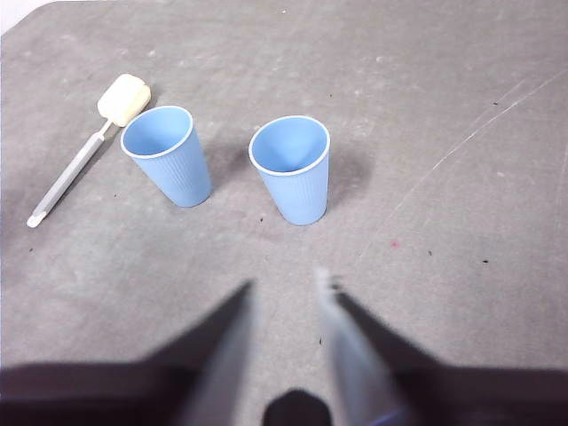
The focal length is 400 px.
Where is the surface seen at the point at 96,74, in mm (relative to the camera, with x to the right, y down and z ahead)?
(-347, -244, 718)

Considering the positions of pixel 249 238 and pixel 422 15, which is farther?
pixel 422 15

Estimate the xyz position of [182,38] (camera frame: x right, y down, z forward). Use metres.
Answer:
(-0.202, -0.321, 0.746)

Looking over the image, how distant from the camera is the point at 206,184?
50.1 cm

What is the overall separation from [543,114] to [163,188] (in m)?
0.476

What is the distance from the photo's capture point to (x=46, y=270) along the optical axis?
0.487 metres

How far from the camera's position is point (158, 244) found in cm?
48.4

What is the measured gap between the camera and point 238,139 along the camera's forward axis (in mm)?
568

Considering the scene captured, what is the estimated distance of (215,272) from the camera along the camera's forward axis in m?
0.450

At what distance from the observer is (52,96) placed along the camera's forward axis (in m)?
0.700

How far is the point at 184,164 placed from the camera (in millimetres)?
445

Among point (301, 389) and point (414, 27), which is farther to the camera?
point (414, 27)

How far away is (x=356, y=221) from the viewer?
0.458m

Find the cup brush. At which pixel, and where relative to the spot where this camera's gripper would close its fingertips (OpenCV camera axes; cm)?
[85, 161], offset (-29.5, -9.9, 44.5)

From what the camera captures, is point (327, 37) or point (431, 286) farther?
point (327, 37)

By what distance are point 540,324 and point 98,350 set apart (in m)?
0.429

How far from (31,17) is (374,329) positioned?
1.123 meters

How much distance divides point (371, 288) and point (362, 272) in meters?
0.021
